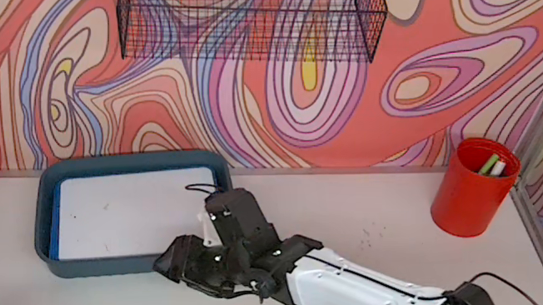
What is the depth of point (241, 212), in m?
0.752
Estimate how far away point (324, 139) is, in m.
1.213
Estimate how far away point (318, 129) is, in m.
1.194
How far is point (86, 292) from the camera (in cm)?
110.4
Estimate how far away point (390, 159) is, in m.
1.251
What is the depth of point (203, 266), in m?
0.842
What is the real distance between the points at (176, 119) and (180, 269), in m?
0.430
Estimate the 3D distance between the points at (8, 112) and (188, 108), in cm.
34.0
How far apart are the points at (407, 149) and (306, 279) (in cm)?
67.4
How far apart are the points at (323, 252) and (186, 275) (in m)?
0.211
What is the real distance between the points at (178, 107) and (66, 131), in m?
0.227
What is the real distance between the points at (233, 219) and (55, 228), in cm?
44.8
